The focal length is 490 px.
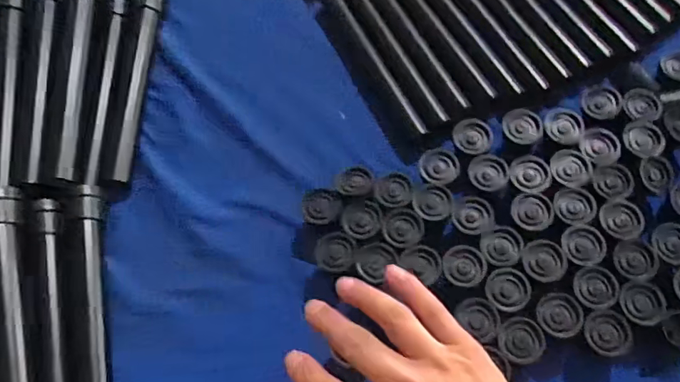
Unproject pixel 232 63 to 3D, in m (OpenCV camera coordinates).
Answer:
(-0.113, -0.136, 0.560)

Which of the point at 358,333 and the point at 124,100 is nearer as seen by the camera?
the point at 358,333

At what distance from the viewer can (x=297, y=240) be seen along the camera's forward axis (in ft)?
1.473

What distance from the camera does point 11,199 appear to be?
0.454 meters

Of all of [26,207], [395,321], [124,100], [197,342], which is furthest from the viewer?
[124,100]

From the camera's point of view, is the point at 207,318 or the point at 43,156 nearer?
the point at 207,318

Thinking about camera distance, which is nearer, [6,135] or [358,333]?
[358,333]

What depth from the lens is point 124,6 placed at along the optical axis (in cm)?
57.8

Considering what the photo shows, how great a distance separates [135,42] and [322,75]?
20.3cm

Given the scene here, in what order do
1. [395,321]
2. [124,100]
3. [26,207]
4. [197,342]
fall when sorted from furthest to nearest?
[124,100] → [26,207] → [197,342] → [395,321]

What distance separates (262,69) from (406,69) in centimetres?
15.8

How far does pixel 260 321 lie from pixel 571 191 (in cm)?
29.1

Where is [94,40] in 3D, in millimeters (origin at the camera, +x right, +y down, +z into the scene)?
(-250, -153, 555)

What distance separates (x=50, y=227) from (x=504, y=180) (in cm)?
40.3

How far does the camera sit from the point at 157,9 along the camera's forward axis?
0.582 m

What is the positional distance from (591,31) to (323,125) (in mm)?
289

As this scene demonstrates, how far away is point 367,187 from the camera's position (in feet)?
1.416

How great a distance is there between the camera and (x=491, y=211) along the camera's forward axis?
40.2cm

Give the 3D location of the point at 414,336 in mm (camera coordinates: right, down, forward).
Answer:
(45, 88, 284)

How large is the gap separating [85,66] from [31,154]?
104 mm

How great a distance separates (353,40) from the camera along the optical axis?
536 millimetres

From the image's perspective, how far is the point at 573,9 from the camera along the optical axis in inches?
20.02

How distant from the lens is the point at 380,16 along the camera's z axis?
54.0 centimetres
